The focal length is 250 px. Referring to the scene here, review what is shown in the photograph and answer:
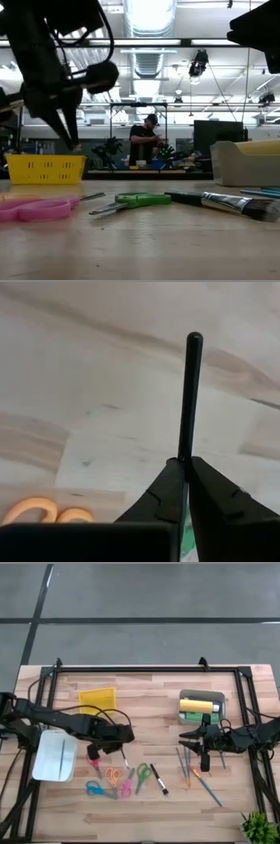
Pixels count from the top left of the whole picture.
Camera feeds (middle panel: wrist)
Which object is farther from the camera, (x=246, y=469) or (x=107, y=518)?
(x=246, y=469)

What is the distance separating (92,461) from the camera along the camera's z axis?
0.522 ft

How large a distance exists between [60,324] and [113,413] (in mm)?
54

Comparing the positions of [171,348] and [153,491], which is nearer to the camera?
[153,491]

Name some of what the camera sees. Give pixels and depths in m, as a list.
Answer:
- point [184,454]: 0.104 m
- thin black stick [190,399]: 0.097 m

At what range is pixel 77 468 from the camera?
15.8 centimetres

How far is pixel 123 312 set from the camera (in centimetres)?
12.6

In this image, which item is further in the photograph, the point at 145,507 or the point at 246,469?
the point at 246,469

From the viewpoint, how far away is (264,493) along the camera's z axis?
235mm

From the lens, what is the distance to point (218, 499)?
2.63 inches

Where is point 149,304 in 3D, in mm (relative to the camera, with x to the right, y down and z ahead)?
(5, -59, 127)

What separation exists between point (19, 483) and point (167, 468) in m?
0.10

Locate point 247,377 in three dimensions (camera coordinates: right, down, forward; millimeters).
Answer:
(73, -30, 166)

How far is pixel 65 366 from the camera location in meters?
0.13

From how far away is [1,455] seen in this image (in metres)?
0.14

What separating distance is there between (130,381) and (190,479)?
0.07m

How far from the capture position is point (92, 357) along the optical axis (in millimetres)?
131
